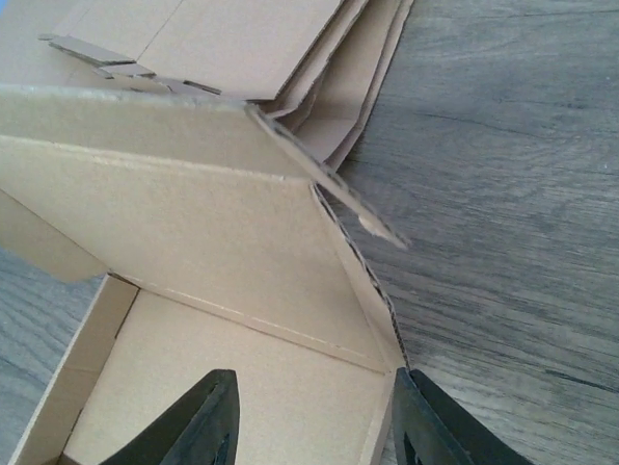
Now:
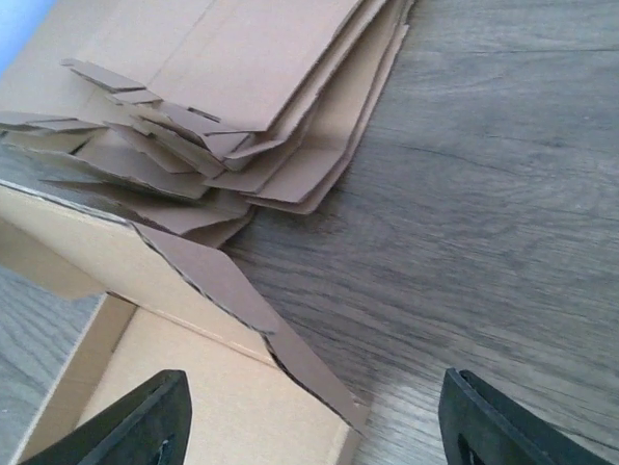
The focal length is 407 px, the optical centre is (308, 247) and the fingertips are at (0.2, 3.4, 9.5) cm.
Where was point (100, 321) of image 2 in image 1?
[101, 306]
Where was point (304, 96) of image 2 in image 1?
[314, 62]
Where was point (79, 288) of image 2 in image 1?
[78, 270]
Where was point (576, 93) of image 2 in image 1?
[596, 54]
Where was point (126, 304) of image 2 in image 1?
[128, 286]
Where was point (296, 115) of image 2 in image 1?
[306, 83]
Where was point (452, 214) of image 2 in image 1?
[475, 180]
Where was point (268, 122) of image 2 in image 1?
[276, 90]
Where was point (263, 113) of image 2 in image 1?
[268, 83]
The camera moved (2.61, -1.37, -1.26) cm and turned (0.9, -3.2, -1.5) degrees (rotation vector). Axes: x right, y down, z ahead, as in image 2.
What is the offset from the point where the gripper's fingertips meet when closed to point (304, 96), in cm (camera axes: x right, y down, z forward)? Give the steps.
Same point in image 1: (314, 62)
Lens distortion: small
Corrected for the turn = (314, 62) rotated by (-0.9, 3.2, 1.5) degrees = (341, 70)
Parallax in x = 341 - 304 = 37 px
Pixels from centre = 341 - 308 = 33 px
Depth = (focal length · move right - pixels from centre · move ahead) / parallax = (407 · 2.61 - 33 · (-1.26)) / 37 = (1062.27 - (-41.58)) / 37 = 1103.85 / 37 = 29.8 cm
Right of the camera = (x - centre x) · depth / focal length = (304 - 308) · 29.8 / 407 = -0.3 cm
Down from the camera = (y - centre y) · depth / focal length = (96 - 247) · 29.8 / 407 = -11.1 cm
Offset = (right, down, depth) - fingertips = (-0.3, -11.1, 29.8) - (0.2, 3.4, 9.5) = (-0.5, -14.5, 20.3) cm
If I closed now, would that point be between the fingertips? no
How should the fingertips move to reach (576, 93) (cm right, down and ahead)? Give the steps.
Same point in image 1: (596, 54)
Lens distortion: small
Corrected for the turn = (596, 54) rotated by (-0.9, 3.2, 1.5) degrees = (634, 62)
Parallax in x = 634 - 576 = 58 px
Pixels from centre = 634 - 308 = 326 px
Depth = (focal length · move right - pixels from centre · move ahead) / parallax = (407 · 2.61 - 326 · (-1.26)) / 58 = (1062.27 - (-410.76)) / 58 = 1473.03 / 58 = 25.4 cm
Right of the camera ≈ 17.0 cm
Down from the camera ≈ -9.7 cm
Offset = (right, down, depth) - fingertips = (17.0, -9.7, 25.4) - (0.2, 3.4, 9.5) = (16.8, -13.1, 15.9) cm
If I closed now, would that point be between the fingertips? no
